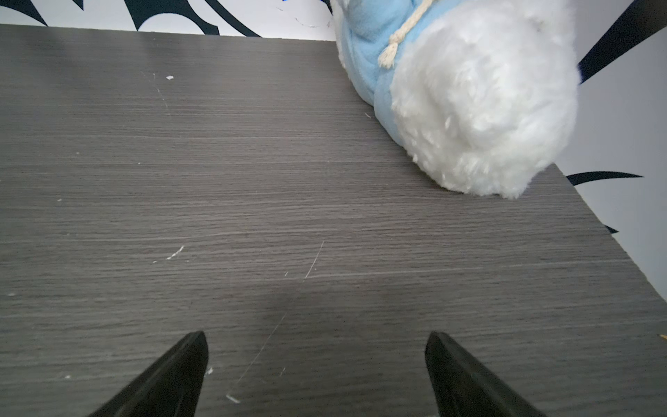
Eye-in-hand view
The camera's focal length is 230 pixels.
Along the viewing axis, the point at column 135, row 133 lies beyond the point at column 467, row 344 by 8 centimeters.
Along the viewing axis, the point at column 71, row 129 lies beyond the point at column 562, row 239 by 4 centimeters.
Along the viewing axis, the point at column 220, row 170 lies beyond the point at column 266, row 365 by 7 centimeters.
